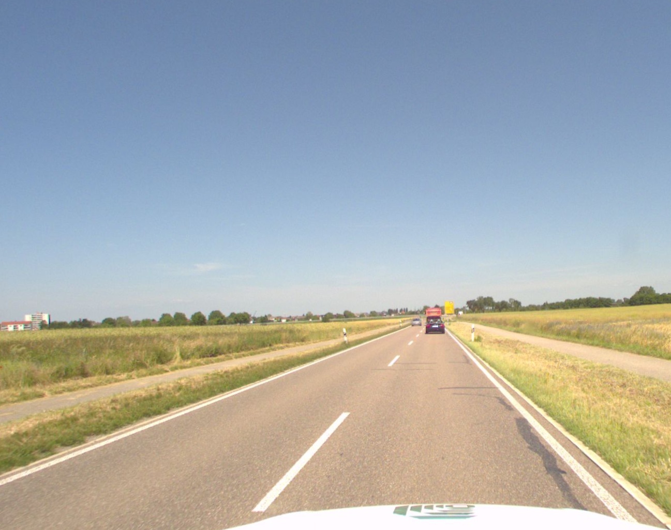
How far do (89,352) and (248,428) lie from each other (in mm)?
16343

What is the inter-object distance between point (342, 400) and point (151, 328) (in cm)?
4466

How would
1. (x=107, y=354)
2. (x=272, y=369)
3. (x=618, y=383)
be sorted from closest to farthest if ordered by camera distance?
(x=618, y=383), (x=272, y=369), (x=107, y=354)

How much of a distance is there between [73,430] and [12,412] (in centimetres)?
521

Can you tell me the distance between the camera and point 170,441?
667 cm

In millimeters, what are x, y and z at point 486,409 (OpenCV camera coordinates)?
(2465, 2304, 7665)

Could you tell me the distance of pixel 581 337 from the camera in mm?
27813

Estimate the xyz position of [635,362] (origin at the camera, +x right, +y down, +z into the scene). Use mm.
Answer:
(9613, 3033, 14421)

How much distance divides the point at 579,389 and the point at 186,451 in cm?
717

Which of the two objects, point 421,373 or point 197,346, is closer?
point 421,373

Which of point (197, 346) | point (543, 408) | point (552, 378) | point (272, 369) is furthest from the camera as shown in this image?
point (197, 346)

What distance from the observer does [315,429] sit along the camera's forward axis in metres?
6.86

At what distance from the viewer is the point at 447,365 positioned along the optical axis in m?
15.0

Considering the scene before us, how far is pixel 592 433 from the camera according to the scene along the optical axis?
554cm

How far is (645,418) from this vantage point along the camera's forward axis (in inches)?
250

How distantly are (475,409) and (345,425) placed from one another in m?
2.23

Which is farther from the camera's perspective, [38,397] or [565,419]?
[38,397]

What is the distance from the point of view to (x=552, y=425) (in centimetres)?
628

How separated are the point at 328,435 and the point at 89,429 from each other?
11.5 feet

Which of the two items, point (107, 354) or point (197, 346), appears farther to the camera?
point (197, 346)

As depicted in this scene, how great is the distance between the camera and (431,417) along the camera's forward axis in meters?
7.25

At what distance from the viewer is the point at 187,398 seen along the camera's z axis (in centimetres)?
1020

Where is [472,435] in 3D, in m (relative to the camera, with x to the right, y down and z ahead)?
(1.76, 2.14, 6.05)
